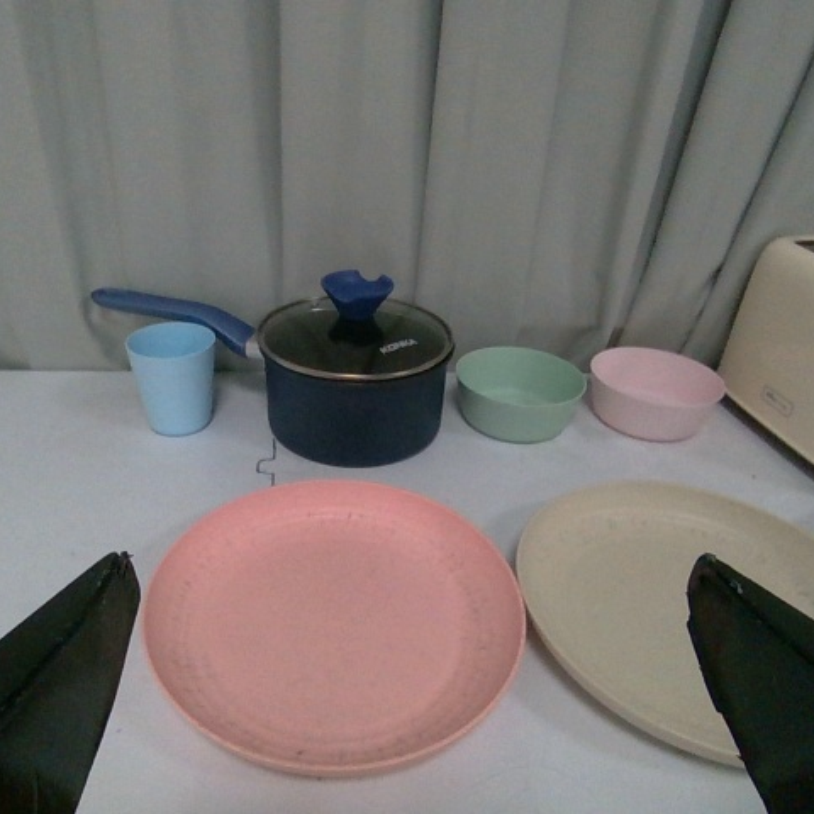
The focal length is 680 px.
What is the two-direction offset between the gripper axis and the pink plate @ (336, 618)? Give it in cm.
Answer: Left 0.8 cm, down 25.8 cm.
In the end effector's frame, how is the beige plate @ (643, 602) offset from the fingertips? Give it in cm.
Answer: Right 19.1 cm, down 25.4 cm, forward 24.1 cm.
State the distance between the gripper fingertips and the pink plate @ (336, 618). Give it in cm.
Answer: 34.8 cm.
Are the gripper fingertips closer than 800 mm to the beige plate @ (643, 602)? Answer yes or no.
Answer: Yes.
